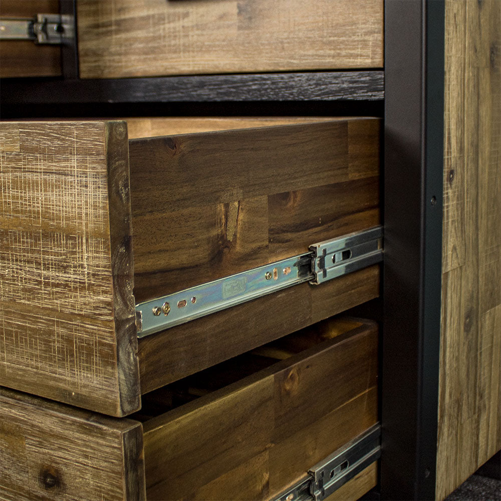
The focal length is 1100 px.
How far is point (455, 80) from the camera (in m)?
1.525
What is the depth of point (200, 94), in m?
1.666
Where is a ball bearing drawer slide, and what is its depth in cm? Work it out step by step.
Position in the image: (262, 280)
Edges: (136, 322), (380, 242)
Size in pixels = √((380 − 136)² + (322 − 242)²) = 257 px
Actual size ≈ 30.0 cm
Depth = focal length × actual size / size in pixels = 1100 × 30.0 / 257 = 128.4 cm
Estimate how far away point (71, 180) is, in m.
1.091
